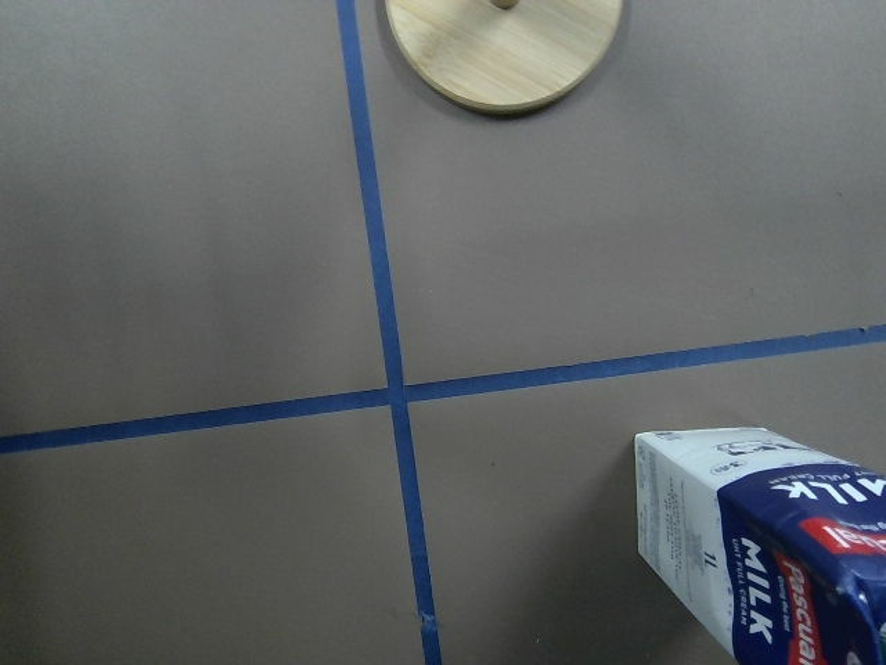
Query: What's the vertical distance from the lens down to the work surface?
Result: It's 0.359 m up.
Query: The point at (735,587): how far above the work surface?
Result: Its height is 0.112 m.
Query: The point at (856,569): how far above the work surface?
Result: Its height is 0.178 m.
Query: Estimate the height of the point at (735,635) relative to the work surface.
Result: It's 0.112 m up.
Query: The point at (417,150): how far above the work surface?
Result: It's 0.000 m up.
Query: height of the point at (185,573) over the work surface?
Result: It's 0.000 m up.
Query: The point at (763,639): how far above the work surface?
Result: Its height is 0.125 m.
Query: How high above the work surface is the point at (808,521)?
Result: It's 0.151 m up.
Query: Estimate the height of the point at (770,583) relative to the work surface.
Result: It's 0.130 m up.
